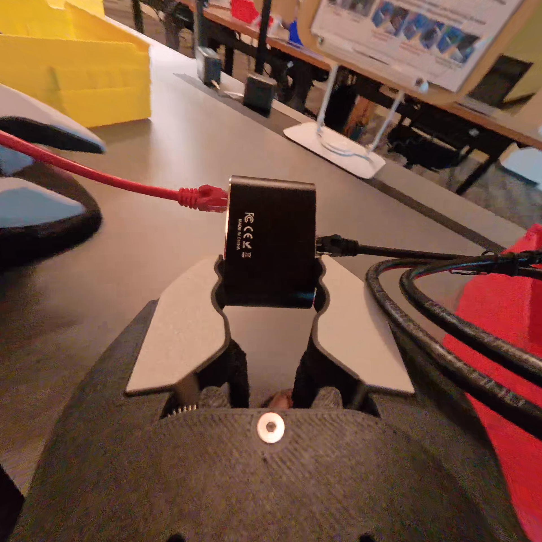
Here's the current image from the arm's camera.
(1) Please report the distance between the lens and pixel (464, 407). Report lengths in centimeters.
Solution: 5.8
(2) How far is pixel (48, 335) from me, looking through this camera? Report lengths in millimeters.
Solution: 172
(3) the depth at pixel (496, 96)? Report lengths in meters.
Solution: 1.594
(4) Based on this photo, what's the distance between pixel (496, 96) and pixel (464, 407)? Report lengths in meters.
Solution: 2.508
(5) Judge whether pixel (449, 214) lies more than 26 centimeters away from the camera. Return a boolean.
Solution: true
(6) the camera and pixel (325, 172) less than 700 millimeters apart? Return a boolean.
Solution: true
